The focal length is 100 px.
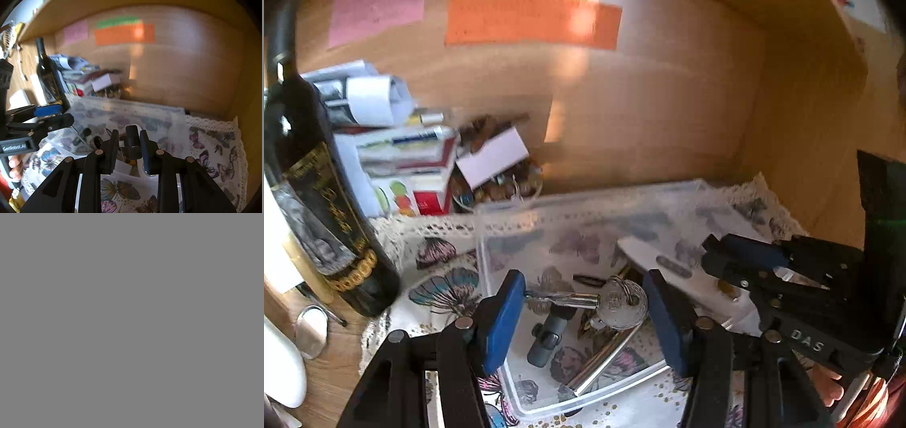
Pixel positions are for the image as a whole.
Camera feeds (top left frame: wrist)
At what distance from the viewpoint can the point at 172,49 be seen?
0.231m

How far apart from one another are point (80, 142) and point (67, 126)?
12.1cm

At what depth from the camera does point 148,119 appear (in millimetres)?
278

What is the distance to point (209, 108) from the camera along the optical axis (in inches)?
11.01

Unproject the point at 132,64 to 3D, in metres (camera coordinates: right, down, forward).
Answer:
(0.012, -0.139, 0.303)

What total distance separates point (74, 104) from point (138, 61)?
0.263m

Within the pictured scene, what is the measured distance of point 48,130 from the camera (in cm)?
8.7

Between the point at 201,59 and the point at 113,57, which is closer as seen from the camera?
the point at 201,59

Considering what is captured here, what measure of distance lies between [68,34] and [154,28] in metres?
0.347

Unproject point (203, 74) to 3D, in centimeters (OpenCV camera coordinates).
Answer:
(22.6, -10.2, 23.1)

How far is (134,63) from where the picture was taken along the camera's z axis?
29.9cm

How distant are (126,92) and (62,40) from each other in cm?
39.9

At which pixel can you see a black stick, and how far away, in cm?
(133,142), 11.9 cm

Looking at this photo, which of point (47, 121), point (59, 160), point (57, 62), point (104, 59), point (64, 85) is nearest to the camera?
point (47, 121)

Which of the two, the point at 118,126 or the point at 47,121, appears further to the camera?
the point at 118,126

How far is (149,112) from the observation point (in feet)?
0.954

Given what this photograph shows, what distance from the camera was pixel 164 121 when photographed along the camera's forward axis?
0.882 ft

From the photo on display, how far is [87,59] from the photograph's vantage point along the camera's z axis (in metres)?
0.341
